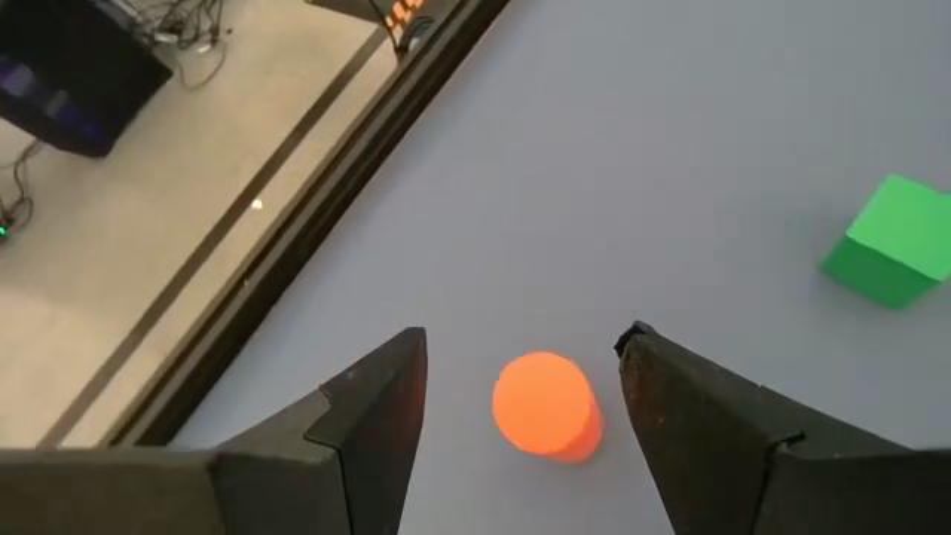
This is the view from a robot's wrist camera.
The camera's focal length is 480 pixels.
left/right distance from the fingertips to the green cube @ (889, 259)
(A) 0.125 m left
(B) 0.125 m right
B
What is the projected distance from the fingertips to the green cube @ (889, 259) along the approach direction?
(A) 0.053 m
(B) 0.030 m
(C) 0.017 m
A
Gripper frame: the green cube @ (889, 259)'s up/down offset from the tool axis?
0.006 m up
